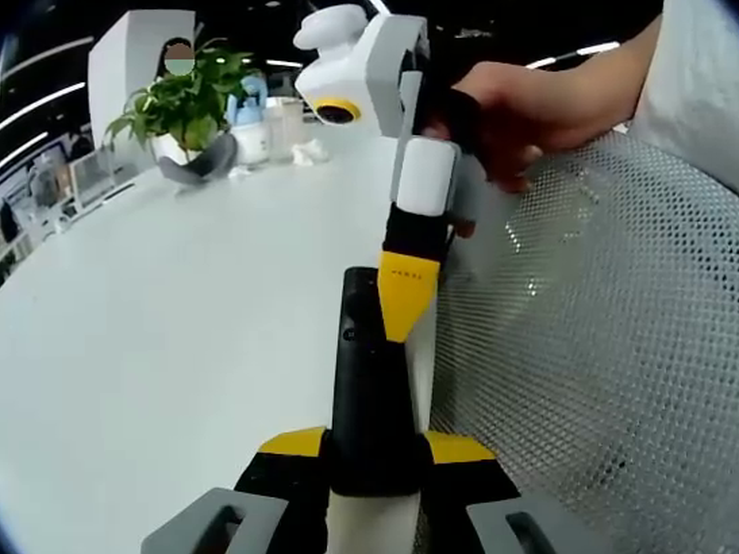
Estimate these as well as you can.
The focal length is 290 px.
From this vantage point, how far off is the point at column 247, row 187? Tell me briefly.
17.0 in or so.
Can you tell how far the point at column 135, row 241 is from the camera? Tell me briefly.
12.0 in or so.
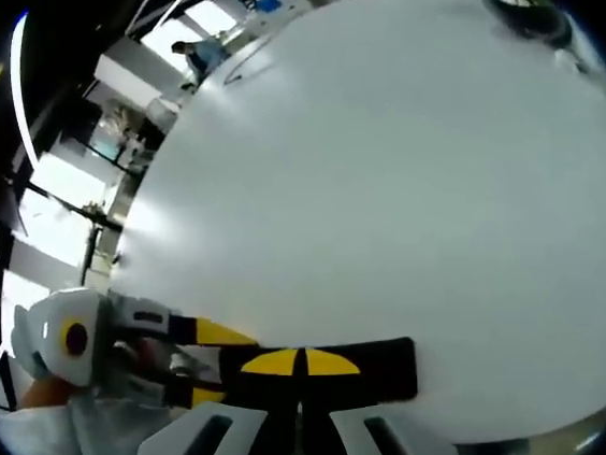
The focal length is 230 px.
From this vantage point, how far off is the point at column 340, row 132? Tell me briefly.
8.3 in or so.
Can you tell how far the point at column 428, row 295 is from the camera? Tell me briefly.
4.6 in or so.
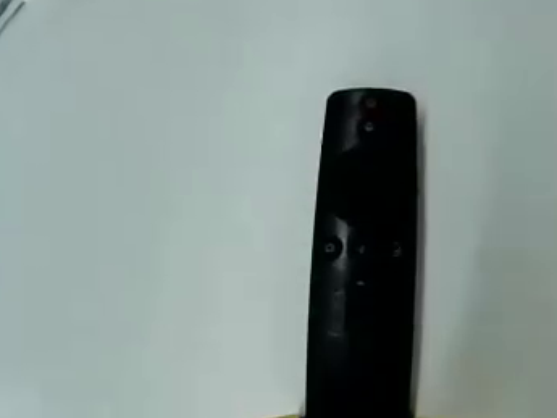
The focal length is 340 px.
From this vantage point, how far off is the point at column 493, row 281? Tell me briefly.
4.3 in or so.
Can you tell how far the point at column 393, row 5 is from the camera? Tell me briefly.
6.2 in or so.
